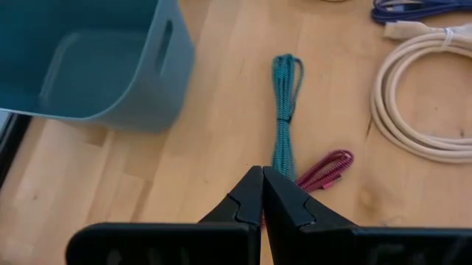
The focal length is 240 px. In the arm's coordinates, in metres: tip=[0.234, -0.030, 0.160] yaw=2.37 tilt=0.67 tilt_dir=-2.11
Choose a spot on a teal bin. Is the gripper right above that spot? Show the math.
Teal bin: pixel (97, 54)
Spot straight below the gripper: (275, 195)
Offset right in the image ~ -0.271 m
Offset up in the image ~ 0.221 m
Image right, in the arm's axes = (cos(yaw), sin(yaw)) = (cos(2.37), sin(2.37)) = (-0.717, 0.697)
Image up, in the arm's axes = (-sin(yaw), cos(yaw)) = (-0.697, -0.717)
Move = offset right * image right + offset up * image up = -0.271 * (-0.717, 0.697) + 0.221 * (-0.697, -0.717) = (0.040, -0.347) m
Target = tip + move = (0.234, -0.030) + (0.040, -0.347) = (0.274, -0.377) m
Distance to move = sqrt(0.040**2 + (-0.347)**2) = 0.349 m
Lined up (within 0.02 m)? 0.349 >= 0.02, so no
